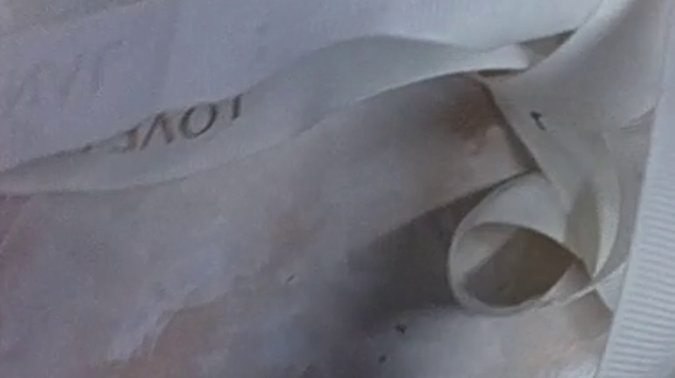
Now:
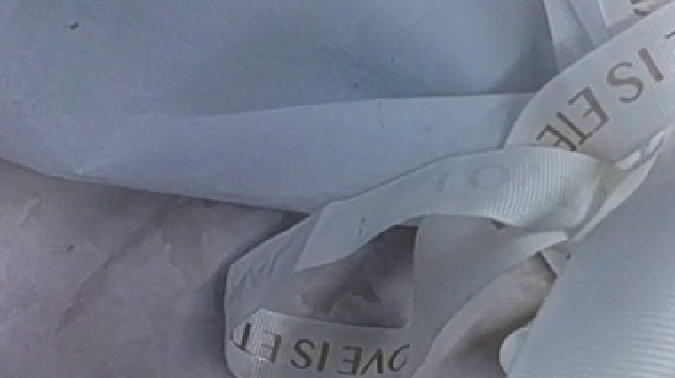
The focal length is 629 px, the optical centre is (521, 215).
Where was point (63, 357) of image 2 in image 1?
out of view
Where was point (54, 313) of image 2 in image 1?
out of view
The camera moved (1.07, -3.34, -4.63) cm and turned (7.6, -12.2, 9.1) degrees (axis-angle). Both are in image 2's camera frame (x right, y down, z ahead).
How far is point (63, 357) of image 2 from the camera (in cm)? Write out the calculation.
Match in image 1: out of view, so can't triangulate
Depth ≈ 16.8 cm
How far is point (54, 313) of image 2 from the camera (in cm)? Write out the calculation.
Match in image 1: out of view, so can't triangulate
Depth ≈ 17.3 cm
